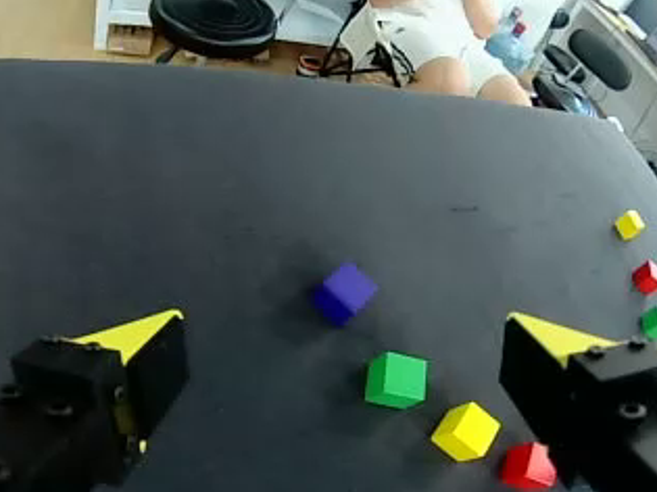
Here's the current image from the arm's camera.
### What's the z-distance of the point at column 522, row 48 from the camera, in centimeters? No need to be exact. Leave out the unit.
188

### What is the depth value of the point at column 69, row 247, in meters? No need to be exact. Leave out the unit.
0.26

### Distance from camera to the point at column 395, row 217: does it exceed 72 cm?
No

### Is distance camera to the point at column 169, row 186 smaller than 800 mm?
Yes

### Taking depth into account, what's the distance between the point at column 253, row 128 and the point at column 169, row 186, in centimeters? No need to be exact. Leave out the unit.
11

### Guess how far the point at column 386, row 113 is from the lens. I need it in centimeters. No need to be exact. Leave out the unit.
48

